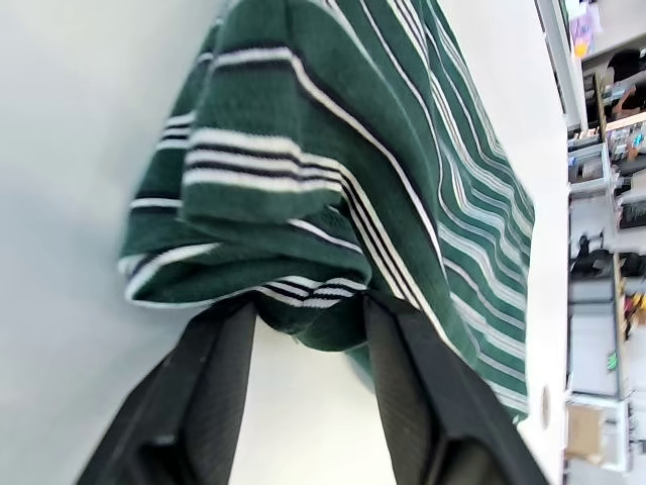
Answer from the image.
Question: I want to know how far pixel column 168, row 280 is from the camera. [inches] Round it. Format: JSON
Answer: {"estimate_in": 3}

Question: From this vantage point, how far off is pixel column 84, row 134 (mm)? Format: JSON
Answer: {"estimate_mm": 78}

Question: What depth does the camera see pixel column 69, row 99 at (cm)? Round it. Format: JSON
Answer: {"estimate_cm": 8}

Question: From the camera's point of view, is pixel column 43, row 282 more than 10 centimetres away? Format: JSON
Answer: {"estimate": false}

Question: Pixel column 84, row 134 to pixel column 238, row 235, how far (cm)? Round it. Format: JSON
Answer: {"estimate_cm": 5}

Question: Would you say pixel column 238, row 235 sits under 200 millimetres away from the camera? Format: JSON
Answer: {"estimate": true}

